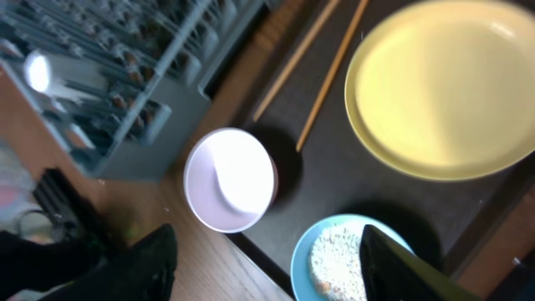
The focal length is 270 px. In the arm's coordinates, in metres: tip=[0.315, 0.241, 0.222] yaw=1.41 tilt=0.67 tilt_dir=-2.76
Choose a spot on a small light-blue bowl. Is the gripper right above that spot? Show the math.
Small light-blue bowl: at (355, 221)
Going straight down, the gripper lands at: (343, 205)
Error right in the picture: about 0.013 m
Error up in the picture: about -0.014 m
Picture right, in the arm's axes = (cos(yaw), sin(yaw)) = (cos(1.41), sin(1.41)) = (0.160, 0.987)
Picture up, in the arm's axes = (-sin(yaw), cos(yaw)) = (-0.987, 0.160)
Move = error right * picture right + error up * picture up = 0.013 * (0.160, 0.987) + (-0.014) * (-0.987, 0.160) = (0.016, 0.011) m
New position = tip + move = (0.315, 0.241) + (0.016, 0.011) = (0.331, 0.252) m
Length of the move = sqrt(0.016^2 + 0.011^2) = 0.019 m
Lined up (within 0.02 m)? 0.019 < 0.02, so yes
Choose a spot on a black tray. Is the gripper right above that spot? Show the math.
Black tray: at (445, 216)
Going straight down, the gripper lands at: (343, 205)
Error right in the picture: about 0.097 m
Error up in the picture: about -0.007 m
Picture right, in the arm's axes = (cos(yaw), sin(yaw)) = (cos(1.41), sin(1.41)) = (0.160, 0.987)
Picture up, in the arm's axes = (-sin(yaw), cos(yaw)) = (-0.987, 0.160)
Move = error right * picture right + error up * picture up = 0.097 * (0.160, 0.987) + (-0.007) * (-0.987, 0.160) = (0.022, 0.095) m
New position = tip + move = (0.315, 0.241) + (0.022, 0.095) = (0.337, 0.336) m
Length of the move = sqrt(0.022^2 + 0.095^2) = 0.098 m
Lined up (within 0.02 m)? 0.098 >= 0.02, so no
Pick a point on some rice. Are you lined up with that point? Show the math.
Rice: at (335, 270)
Going straight down, the gripper lands at: (343, 205)
Error right in the picture: about -0.009 m
Error up in the picture: about -0.066 m
Picture right, in the arm's axes = (cos(yaw), sin(yaw)) = (cos(1.41), sin(1.41)) = (0.160, 0.987)
Picture up, in the arm's axes = (-sin(yaw), cos(yaw)) = (-0.987, 0.160)
Move = error right * picture right + error up * picture up = -0.009 * (0.160, 0.987) + (-0.066) * (-0.987, 0.160) = (0.064, -0.019) m
New position = tip + move = (0.315, 0.241) + (0.064, -0.019) = (0.379, 0.222) m
Length of the move = sqrt(0.064^2 + (-0.019)^2) = 0.067 m
Lined up (within 0.02 m)? 0.067 >= 0.02, so no
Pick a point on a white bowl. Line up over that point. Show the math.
White bowl: at (231, 179)
Going straight down, the gripper lands at: (343, 205)
Error right in the picture: about -0.146 m
Error up in the picture: about 0.031 m
Picture right, in the arm's axes = (cos(yaw), sin(yaw)) = (cos(1.41), sin(1.41)) = (0.160, 0.987)
Picture up, in the arm's axes = (-sin(yaw), cos(yaw)) = (-0.987, 0.160)
Move = error right * picture right + error up * picture up = -0.146 * (0.160, 0.987) + 0.031 * (-0.987, 0.160) = (-0.054, -0.139) m
New position = tip + move = (0.315, 0.241) + (-0.054, -0.139) = (0.261, 0.102) m
Length of the move = sqrt((-0.054)^2 + (-0.139)^2) = 0.149 m
Lined up before moving (within 0.02 m)? 0.149 >= 0.02, so no
